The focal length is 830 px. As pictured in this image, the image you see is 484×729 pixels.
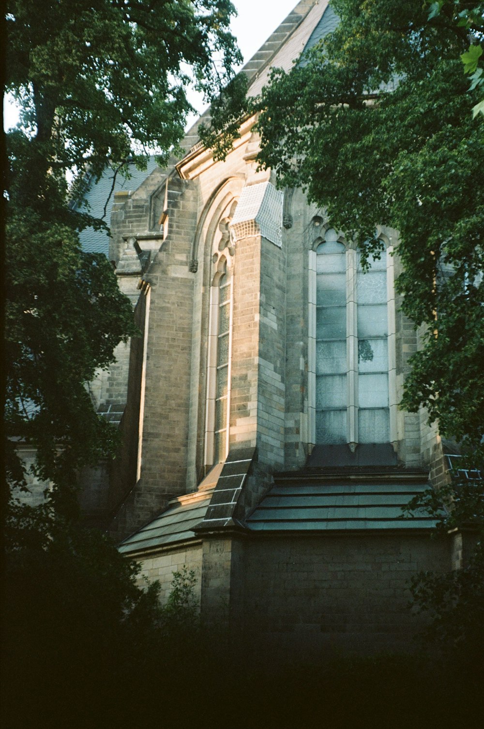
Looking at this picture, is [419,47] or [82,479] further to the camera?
[82,479]

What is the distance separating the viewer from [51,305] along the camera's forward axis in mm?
11070

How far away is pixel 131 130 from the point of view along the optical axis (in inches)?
528

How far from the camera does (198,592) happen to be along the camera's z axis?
1338 centimetres

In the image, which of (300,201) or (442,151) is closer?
(442,151)

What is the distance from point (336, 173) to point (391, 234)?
4290 mm

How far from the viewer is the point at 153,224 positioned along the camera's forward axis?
65.3 ft

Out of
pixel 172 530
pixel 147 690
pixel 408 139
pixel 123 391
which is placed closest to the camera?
pixel 147 690

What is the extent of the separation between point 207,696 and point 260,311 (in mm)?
7568

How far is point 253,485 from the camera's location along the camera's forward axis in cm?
1429

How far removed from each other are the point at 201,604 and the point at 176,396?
17.9ft

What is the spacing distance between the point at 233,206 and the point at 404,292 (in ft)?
23.7

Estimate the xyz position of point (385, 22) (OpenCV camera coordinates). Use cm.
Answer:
(201, -480, 1164)

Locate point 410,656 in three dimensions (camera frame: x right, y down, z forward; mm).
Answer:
(2303, 4006, 11367)

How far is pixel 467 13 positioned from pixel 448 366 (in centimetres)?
405

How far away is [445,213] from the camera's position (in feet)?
34.0

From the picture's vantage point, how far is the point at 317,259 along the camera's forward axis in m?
16.5

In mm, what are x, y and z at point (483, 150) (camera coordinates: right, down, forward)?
(2860, -2539, 9820)

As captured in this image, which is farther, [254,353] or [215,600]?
[254,353]

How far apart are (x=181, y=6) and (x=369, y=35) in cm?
330

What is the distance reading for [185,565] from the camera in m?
13.9

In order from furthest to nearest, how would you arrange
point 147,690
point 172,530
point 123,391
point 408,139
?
1. point 123,391
2. point 172,530
3. point 408,139
4. point 147,690

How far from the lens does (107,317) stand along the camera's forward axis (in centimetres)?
1211
